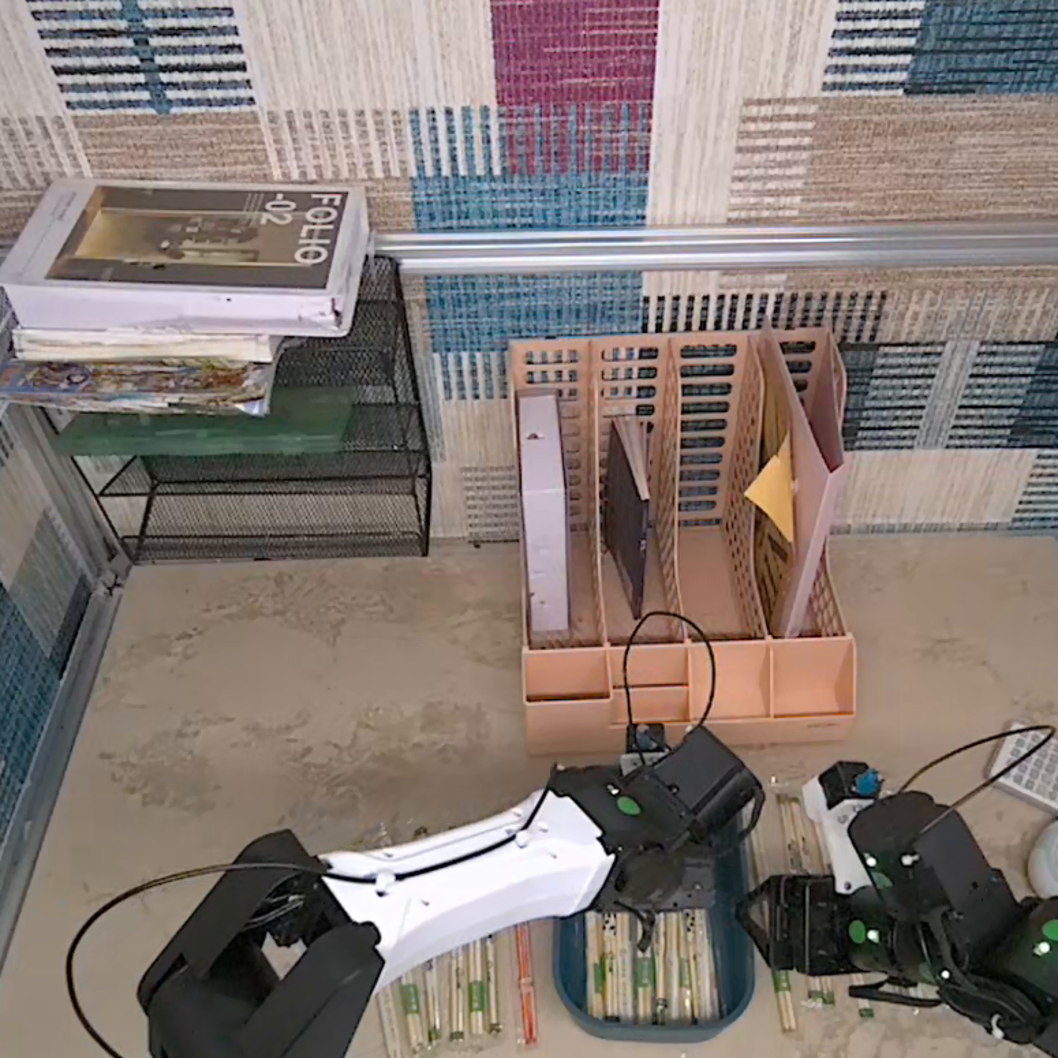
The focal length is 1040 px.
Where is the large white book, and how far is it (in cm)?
(210, 257), 85.0 cm
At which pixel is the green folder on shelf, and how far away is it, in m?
(284, 430), 0.964 m
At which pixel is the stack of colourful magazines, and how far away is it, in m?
(131, 372), 0.839 m
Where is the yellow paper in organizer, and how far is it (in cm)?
(771, 490), 91.3 cm
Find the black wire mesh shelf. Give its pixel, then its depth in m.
(372, 500), 1.221 m
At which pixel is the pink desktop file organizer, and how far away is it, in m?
(675, 569), 1.191 m
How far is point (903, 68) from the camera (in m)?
0.859
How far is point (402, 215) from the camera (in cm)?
95.2
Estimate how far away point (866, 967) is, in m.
0.700
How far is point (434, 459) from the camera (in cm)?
117.2
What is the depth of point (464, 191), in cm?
93.6
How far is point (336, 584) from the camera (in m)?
1.216
